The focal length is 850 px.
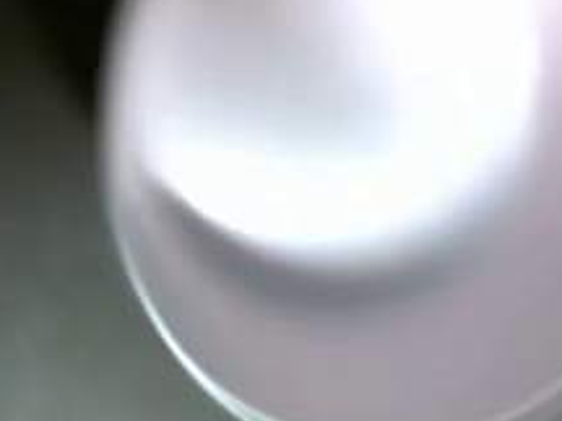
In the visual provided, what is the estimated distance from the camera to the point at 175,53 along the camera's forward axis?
0.172 metres

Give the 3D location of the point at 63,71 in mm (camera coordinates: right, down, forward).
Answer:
(-42, -27, 164)

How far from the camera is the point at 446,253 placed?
0.661 feet

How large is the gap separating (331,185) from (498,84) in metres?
0.047

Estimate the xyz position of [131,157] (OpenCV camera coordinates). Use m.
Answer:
(-0.030, -0.011, 0.172)

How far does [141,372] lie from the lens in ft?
0.597

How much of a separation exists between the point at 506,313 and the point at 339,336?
0.146 ft

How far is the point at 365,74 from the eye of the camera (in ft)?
0.614

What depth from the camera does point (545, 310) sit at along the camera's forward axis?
0.701ft

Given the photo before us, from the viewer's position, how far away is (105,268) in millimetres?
175

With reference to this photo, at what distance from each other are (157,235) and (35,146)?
0.031 m

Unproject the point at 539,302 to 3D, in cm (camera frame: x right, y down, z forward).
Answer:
(6.5, 2.3, 21.2)

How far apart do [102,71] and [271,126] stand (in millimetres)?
38

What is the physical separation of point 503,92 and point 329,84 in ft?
0.142

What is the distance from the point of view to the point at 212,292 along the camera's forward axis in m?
0.184

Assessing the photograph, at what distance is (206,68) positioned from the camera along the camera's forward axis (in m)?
0.175

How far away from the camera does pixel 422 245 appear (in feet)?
0.652

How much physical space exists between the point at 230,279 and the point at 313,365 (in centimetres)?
3.0
